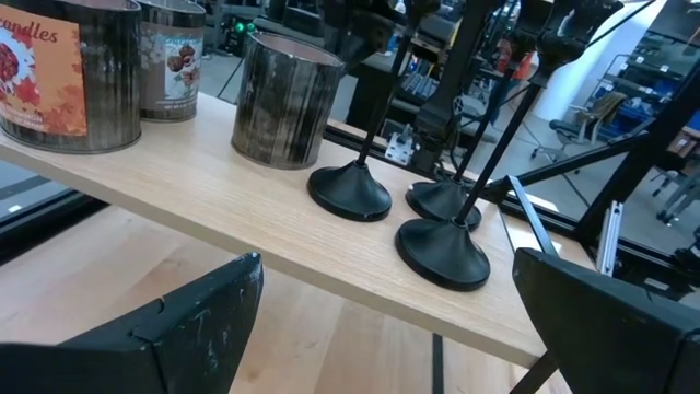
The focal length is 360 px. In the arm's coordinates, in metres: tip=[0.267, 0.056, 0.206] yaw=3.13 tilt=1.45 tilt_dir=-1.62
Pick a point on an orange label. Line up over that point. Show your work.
Orange label: at (42, 93)
Where the gripper would land: below the picture
Gap right in the picture ~ -0.185 m
Gap up in the picture ~ 0.112 m
Picture right, in the arm's axes = (cos(yaw), sin(yaw)) = (cos(3.13), sin(3.13)) = (-1.000, 0.012)
Picture up, in the arm's axes = (-sin(yaw), cos(yaw)) = (-0.012, -1.000)
Move = gap right * picture right + gap up * picture up = -0.185 * (-1.000, 0.012) + 0.112 * (-0.012, -1.000) = (0.184, -0.114) m
New position = tip + move = (0.267, 0.056) + (0.184, -0.114) = (0.451, -0.058) m
Distance to move = sqrt(0.184**2 + (-0.114)**2) = 0.216 m
Lined up already (within 0.02 m)? 0.216 >= 0.02, so no
